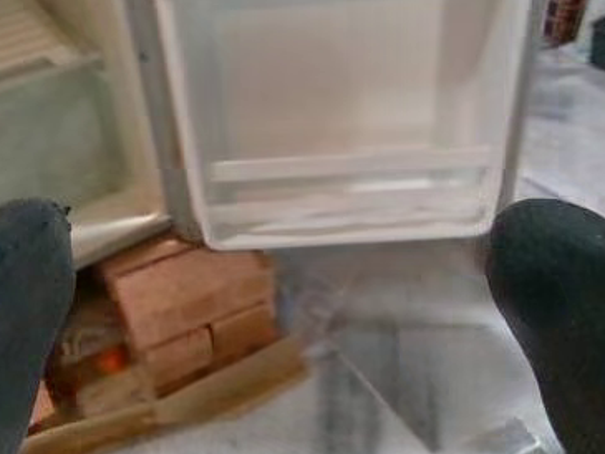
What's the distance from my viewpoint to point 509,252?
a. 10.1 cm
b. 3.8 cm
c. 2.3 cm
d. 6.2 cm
a.
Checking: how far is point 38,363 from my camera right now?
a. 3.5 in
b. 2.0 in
a.
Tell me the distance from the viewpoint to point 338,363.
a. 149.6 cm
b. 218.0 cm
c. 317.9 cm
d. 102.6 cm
d.
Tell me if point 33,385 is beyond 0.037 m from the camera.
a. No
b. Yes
b.
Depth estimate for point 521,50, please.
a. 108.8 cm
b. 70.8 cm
b.
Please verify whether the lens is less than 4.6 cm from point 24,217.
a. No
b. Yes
a.
